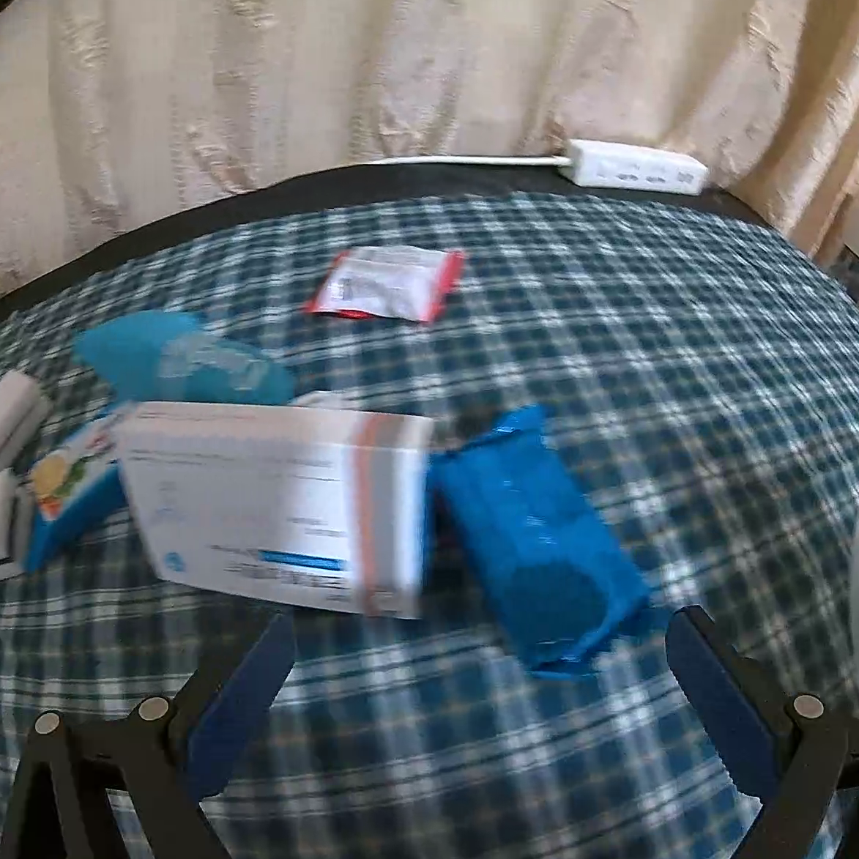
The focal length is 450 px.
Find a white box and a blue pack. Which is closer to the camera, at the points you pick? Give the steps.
White box: pixel (283, 505), depth ≈ 11.6 cm
Blue pack: pixel (555, 574), depth ≈ 13.8 cm
Depths: 11.6 < 13.8
Closer: white box
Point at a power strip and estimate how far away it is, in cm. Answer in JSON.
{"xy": [596, 165], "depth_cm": 35.7}
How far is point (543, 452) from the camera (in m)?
0.165
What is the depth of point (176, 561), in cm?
13.0
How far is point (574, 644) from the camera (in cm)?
13.0
